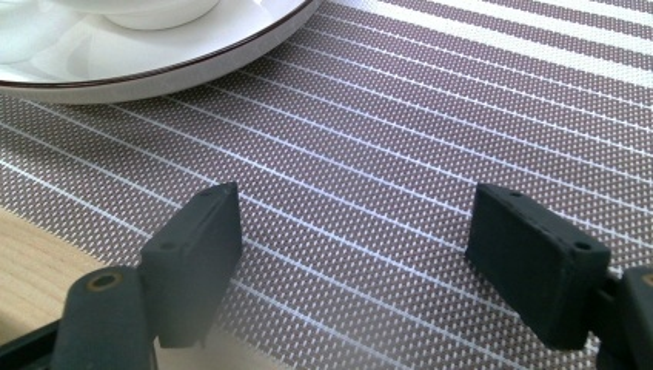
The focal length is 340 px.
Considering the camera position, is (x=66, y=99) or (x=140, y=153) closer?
(x=66, y=99)

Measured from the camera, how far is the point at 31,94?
102mm

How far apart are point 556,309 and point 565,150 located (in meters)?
0.084

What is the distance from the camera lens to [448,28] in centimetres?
15.9

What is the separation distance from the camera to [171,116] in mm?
133

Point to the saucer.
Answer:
[154, 65]

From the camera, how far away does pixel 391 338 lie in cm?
9.3

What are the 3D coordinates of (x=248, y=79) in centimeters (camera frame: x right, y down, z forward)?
(-3.3, -4.5, 14.3)

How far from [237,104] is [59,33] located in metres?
0.091

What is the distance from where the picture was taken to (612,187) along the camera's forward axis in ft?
0.382

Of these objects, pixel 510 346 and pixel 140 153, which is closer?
pixel 510 346

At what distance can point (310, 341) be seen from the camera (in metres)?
0.093

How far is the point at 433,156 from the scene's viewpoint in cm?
12.3

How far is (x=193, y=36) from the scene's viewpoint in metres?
0.148

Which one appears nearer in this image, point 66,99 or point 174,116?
point 66,99

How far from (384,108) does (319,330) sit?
0.086m

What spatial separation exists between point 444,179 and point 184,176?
9.2 centimetres

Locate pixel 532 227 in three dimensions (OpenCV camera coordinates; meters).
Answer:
(0.043, 0.009, 0.069)
